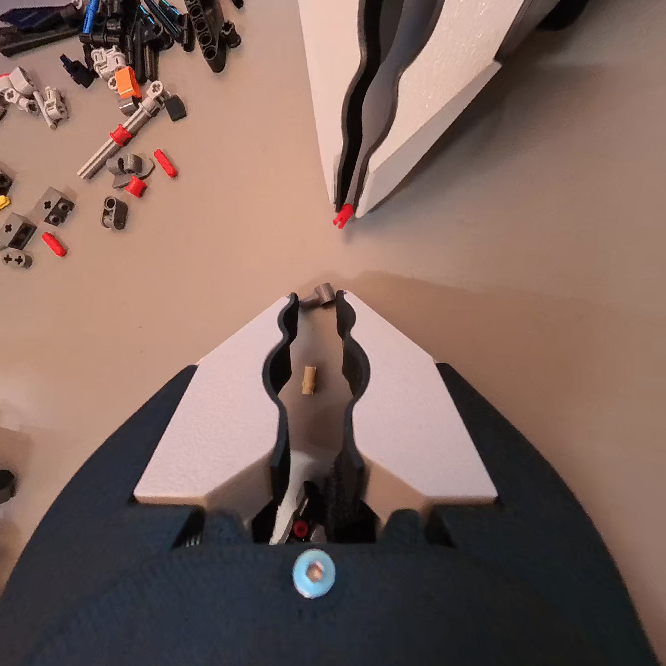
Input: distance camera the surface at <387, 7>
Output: About 12.2 centimetres.
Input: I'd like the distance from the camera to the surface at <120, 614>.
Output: 4.4 centimetres from the camera.
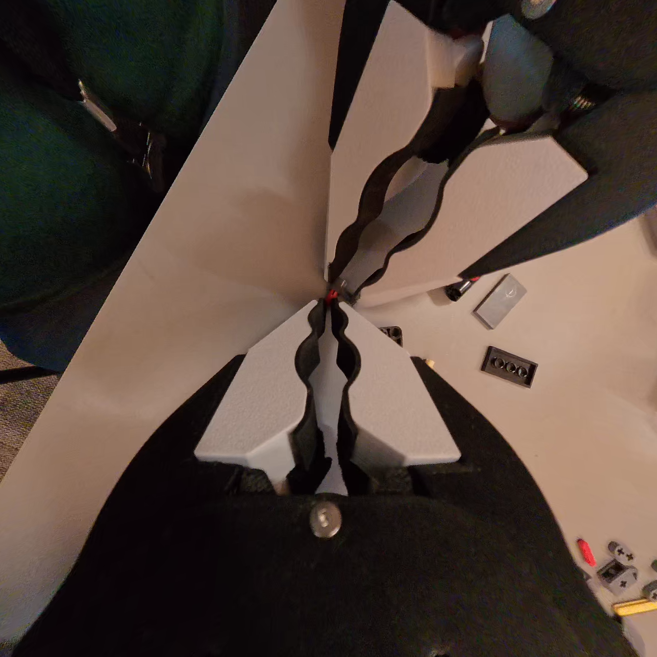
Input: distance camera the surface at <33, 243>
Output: About 13.8 centimetres.
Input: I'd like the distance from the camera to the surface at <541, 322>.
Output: 17.0 centimetres from the camera.
